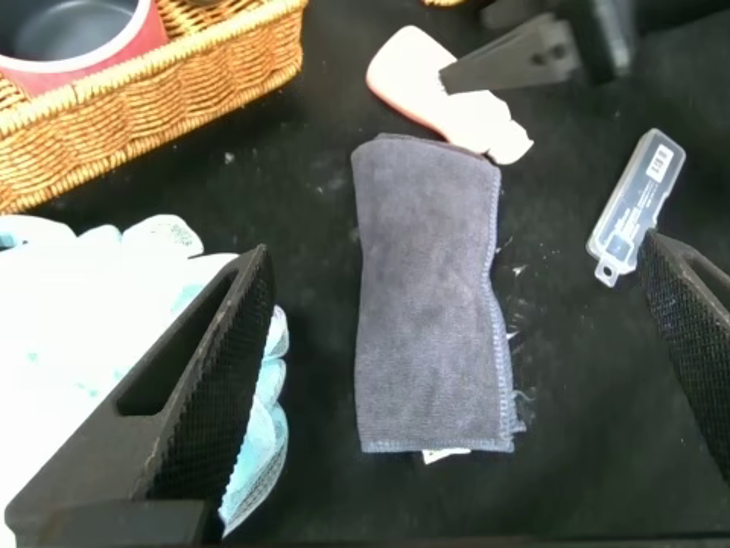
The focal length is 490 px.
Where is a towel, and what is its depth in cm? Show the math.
Position in the image: (426, 289)
Opposite edges: (420, 139), (442, 452)
Apparent size = √((442 - 420)² + (452 - 139)²) = 314 px
Physical size ≈ 17.5 cm
Depth = focal length × physical size / apparent size = 490 × 17.5 / 314 = 27.3 cm
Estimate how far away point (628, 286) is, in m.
0.343
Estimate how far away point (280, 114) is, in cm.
31.3
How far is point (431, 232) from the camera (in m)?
0.281
